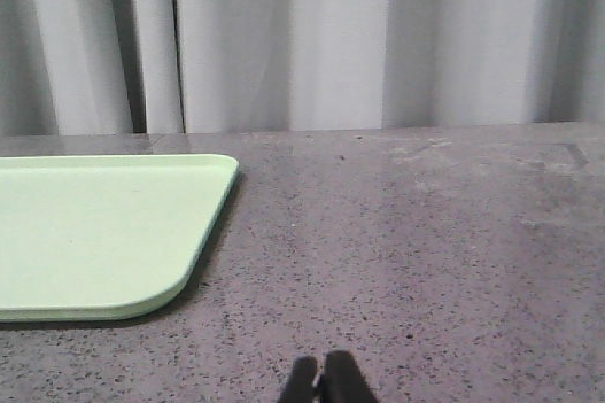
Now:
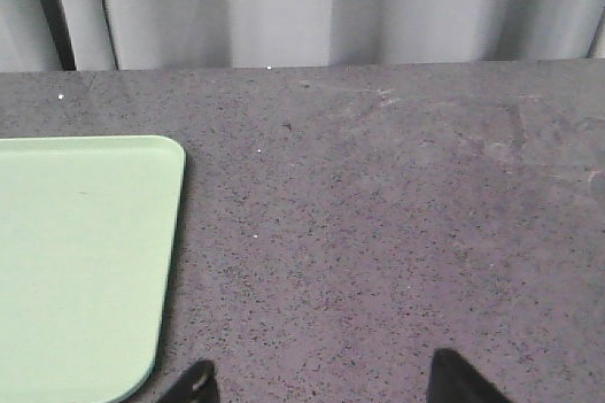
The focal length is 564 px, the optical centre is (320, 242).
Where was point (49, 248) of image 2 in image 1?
[93, 221]
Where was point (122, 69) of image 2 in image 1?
[188, 132]
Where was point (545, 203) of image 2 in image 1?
out of view
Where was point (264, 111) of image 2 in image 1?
[318, 151]
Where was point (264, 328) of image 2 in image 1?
[309, 273]
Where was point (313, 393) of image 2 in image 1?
[364, 318]
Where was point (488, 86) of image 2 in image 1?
[542, 135]
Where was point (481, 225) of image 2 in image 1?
[551, 210]
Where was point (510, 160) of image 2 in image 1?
[574, 172]
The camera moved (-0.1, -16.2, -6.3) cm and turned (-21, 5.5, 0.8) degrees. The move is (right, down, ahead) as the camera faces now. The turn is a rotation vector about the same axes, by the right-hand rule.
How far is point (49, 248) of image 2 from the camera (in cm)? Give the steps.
In image 1: (93, 221)
Lens distortion: small
Corrected for the turn = (93, 221) rotated by (21, -5.5, -0.8) degrees = (1, -1)
Disparity in y = -1 - 248 = -249 px
Pixels from centre = -1 - 242 = -243 px
Depth = (focal length * move down - pixels from centre * move ahead) / disparity = (564 * (-16.2) - (-243) * (-6.3)) / (-249) = (-9136.8 - 1530.9) / (-249) = -10667.7 / (-249) = 42.8 cm
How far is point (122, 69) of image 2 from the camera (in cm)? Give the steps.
In image 1: (188, 132)
Lens distortion: small
Corrected for the turn = (188, 132) rotated by (21, -5.5, -0.8) degrees = (99, -116)
Disparity in y = -116 - 69 = -185 px
Pixels from centre = -116 - 242 = -358 px
Depth = (focal length * move down - pixels from centre * move ahead) / disparity = (564 * (-16.2) - (-358) * (-6.3)) / (-185) = (-9136.8 - 2255.4) / (-185) = -11392.2 / (-185) = 61.6 cm
